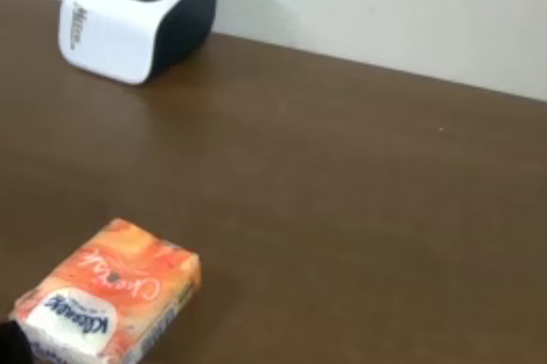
Determine the physical width of the orange packet near (96, 313). Measure in cm.
Answer:
7.4
Please report the distance between the lens and the orange packet near (96, 313). Measure in cm.
Answer:
29.2
